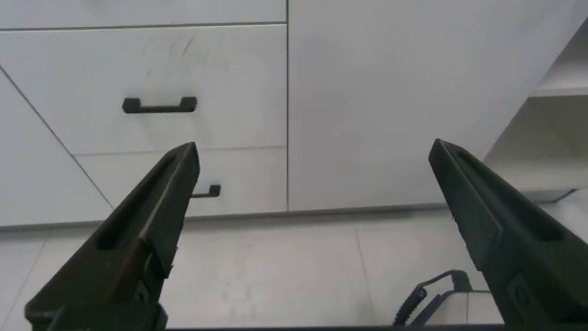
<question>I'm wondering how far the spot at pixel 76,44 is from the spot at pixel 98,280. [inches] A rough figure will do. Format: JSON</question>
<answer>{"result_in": 17}</answer>
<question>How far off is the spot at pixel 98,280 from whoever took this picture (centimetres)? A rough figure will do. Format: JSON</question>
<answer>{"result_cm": 7}</answer>
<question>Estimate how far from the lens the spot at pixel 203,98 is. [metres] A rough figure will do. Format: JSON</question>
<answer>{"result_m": 0.46}</answer>
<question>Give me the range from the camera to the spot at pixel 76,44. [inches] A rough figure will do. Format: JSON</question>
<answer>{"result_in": 15}</answer>
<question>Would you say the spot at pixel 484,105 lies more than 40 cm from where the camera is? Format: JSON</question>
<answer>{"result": true}</answer>
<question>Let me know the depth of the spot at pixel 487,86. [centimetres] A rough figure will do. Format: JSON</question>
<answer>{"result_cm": 48}</answer>
